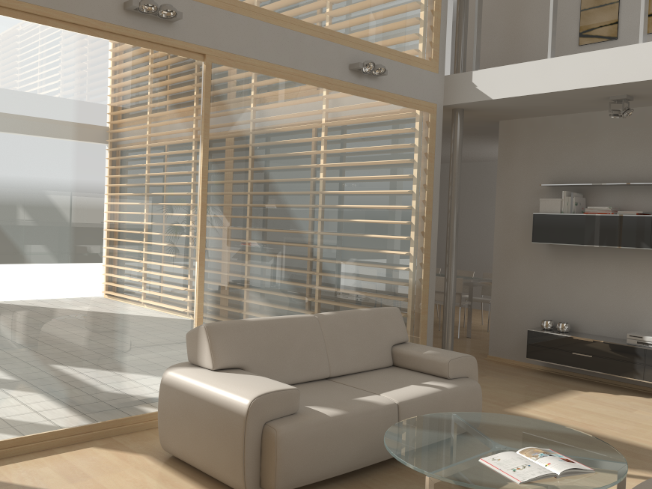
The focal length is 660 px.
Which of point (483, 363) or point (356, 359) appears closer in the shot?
point (356, 359)

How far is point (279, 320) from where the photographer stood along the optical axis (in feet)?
14.2

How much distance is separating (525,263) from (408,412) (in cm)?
364

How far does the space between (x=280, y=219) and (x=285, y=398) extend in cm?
203

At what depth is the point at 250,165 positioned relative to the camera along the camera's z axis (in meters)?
5.09

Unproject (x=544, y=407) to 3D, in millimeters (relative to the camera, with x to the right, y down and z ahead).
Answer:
(1832, 1368, 5534)

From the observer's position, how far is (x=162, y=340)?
4690mm

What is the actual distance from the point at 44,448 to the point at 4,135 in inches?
75.3

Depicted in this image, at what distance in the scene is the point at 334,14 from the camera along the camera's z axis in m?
5.61

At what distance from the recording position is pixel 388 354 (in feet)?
16.0

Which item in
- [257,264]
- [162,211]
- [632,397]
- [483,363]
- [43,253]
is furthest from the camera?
[483,363]

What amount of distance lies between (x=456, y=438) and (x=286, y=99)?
3003 millimetres

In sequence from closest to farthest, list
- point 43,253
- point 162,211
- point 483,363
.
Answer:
1. point 43,253
2. point 162,211
3. point 483,363

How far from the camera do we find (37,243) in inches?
161

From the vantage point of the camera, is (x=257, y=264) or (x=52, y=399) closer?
(x=52, y=399)

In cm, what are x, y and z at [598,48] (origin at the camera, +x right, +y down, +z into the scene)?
(273, -197, 660)

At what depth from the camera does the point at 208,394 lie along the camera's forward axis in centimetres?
368

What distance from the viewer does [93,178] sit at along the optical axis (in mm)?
4295

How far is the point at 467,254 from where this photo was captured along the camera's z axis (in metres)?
12.3

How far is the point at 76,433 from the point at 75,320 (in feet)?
2.40

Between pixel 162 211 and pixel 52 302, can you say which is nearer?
pixel 52 302

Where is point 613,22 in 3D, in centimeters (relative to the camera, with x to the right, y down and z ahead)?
(283, -218, 648)

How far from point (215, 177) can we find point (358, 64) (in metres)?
1.69
